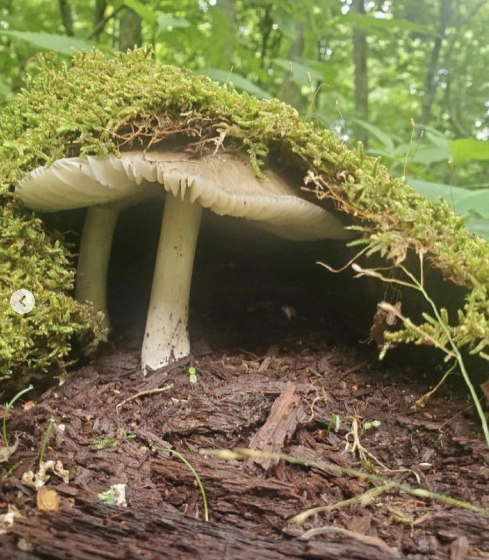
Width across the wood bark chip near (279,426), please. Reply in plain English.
To grasp the wood bark chip near (279,426), the gripper must open about 0.3 inches.
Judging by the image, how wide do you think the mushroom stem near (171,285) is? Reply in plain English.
Measured across, the mushroom stem near (171,285) comes to 0.5 inches.
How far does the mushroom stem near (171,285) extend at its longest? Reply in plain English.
The estimate for the length of the mushroom stem near (171,285) is 2.2 inches.
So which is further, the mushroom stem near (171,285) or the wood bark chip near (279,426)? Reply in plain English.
Depth comparison of the mushroom stem near (171,285) and the wood bark chip near (279,426): the farther is the mushroom stem.
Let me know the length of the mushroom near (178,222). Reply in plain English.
Measured along its longest side, the mushroom near (178,222) is about 3.7 inches.
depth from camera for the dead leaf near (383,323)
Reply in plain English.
The dead leaf near (383,323) sits 8.1 inches from the camera.
